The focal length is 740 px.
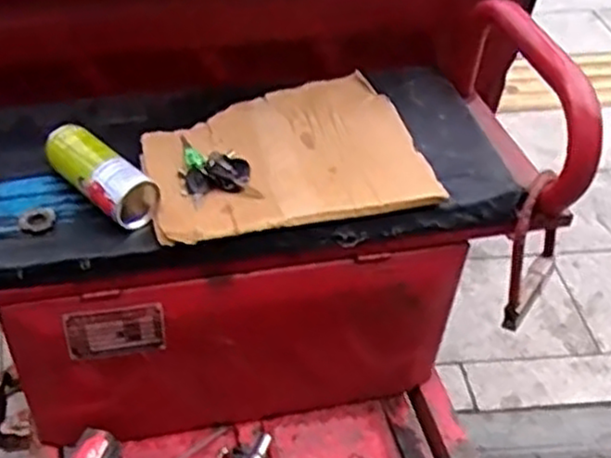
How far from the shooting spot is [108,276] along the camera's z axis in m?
0.793

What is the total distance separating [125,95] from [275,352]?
15.57 inches

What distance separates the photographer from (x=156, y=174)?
847mm

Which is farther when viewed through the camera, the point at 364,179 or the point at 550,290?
the point at 550,290

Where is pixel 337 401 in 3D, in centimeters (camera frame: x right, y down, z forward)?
(4.5, 24.6, 104.4)

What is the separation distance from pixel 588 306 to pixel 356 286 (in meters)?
0.814

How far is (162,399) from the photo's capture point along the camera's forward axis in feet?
3.057

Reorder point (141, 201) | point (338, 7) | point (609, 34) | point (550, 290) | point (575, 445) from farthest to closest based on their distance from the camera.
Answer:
point (609, 34) > point (550, 290) > point (575, 445) > point (338, 7) > point (141, 201)

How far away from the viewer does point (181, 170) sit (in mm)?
873

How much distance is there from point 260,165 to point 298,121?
0.096m

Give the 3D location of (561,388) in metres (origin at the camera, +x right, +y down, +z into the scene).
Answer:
(0.474, 0.298, 1.406)

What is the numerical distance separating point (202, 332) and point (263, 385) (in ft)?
0.478

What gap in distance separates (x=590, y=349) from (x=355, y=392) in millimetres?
640

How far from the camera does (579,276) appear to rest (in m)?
1.575

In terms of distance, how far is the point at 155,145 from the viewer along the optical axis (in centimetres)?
88.1

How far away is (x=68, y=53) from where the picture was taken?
911 millimetres

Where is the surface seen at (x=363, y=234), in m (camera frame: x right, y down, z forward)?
(0.066, 0.007, 0.852)

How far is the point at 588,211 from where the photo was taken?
1685 millimetres

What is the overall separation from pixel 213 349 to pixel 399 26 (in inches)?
19.41

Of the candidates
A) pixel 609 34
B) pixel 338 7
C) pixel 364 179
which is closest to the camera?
pixel 364 179

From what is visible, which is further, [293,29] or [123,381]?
[293,29]

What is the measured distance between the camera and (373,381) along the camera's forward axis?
103.5 centimetres

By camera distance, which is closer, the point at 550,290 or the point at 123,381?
the point at 123,381
